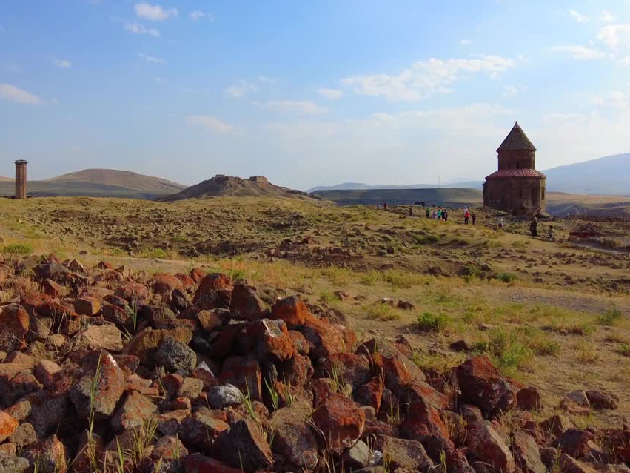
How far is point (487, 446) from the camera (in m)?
3.023
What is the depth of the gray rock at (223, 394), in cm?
345.5
